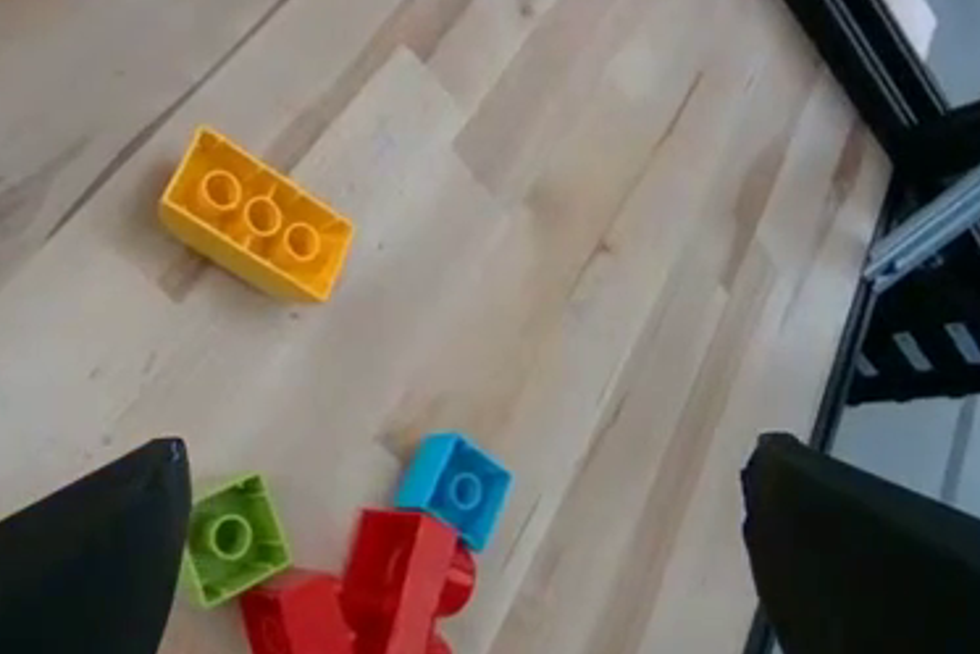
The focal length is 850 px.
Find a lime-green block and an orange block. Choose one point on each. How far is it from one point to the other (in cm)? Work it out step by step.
Lime-green block: pixel (235, 537), depth ≈ 26.1 cm
Orange block: pixel (235, 208), depth ≈ 27.9 cm
Difference across the image ≈ 10.3 cm
Depth difference = 27.9 - 26.1 = 1.8 cm
Total distance = √(difference across the image² + depth difference²) = √(10.3² + 1.8²) = 10.5 cm
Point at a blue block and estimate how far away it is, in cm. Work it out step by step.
Pixel: (458, 484)
Opposite edges: (413, 461), (500, 511)
Span in the image = √((500 - 413)² + (511 - 461)²) = 100 px
Actual span ≈ 3.7 cm
Distance from the camera = focal length · actual span / span in the image = 850 · 3.7 / 100 = 31.4 cm
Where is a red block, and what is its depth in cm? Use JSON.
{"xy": [300, 631], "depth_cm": 25.4}
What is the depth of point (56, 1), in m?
0.28
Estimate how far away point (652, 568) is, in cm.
38.7
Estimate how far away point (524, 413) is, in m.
0.36
